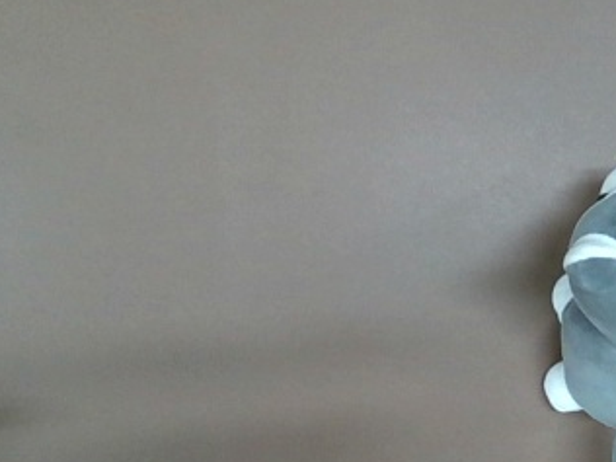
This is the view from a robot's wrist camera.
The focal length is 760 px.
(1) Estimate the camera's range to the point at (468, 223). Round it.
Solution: 0.58 m
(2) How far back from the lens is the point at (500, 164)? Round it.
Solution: 0.58 m
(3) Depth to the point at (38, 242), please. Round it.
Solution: 0.63 m
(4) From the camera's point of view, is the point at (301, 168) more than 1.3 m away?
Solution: nope
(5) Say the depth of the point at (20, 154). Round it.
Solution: 0.63 m
